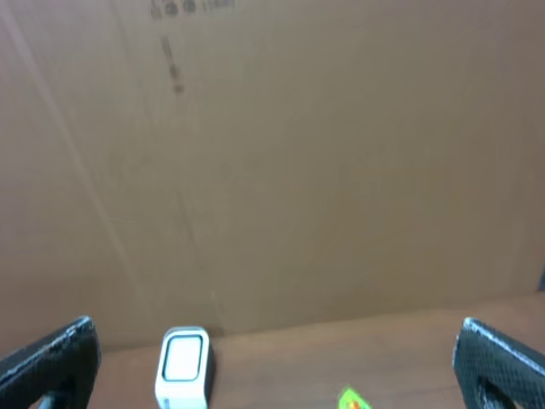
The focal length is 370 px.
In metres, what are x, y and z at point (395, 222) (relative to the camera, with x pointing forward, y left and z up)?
(0.658, -0.221, -0.031)

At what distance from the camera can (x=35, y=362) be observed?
0.236ft

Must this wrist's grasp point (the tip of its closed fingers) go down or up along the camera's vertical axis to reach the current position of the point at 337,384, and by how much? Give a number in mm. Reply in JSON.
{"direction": "down", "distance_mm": 293}

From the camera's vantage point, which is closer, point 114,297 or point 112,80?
point 112,80

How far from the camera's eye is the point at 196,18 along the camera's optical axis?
0.474m

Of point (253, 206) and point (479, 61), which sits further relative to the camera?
point (253, 206)

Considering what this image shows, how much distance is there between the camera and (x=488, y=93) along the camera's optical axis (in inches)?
21.08

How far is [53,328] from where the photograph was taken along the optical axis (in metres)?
0.800

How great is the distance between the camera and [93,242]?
677 mm

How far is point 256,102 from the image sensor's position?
53.8 cm

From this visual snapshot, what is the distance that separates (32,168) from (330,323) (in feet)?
2.063

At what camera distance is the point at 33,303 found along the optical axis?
76.1 centimetres

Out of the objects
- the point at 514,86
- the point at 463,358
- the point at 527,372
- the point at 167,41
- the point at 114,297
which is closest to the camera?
the point at 527,372

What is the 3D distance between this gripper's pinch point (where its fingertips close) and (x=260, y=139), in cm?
49.4

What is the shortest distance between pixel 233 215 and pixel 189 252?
121 mm

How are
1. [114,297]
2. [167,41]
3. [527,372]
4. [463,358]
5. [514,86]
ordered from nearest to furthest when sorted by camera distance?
[527,372] → [463,358] → [167,41] → [514,86] → [114,297]

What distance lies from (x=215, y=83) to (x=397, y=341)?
0.583m

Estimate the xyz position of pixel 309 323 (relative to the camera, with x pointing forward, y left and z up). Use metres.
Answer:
(0.792, -0.079, -0.255)

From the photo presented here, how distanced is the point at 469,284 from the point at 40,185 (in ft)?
2.698

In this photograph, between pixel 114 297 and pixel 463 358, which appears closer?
pixel 463 358

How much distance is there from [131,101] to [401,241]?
0.517m

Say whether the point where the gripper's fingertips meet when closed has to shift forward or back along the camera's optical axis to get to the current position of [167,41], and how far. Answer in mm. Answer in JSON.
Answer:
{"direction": "forward", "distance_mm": 394}

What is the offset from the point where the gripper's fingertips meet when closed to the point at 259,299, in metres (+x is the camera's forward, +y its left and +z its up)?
(0.661, 0.027, -0.160)

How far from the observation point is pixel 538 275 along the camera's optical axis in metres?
0.733

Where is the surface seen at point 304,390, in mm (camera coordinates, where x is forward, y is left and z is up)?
(670, -59, -338)

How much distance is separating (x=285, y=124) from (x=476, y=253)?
1.485 ft

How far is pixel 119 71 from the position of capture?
0.511 meters
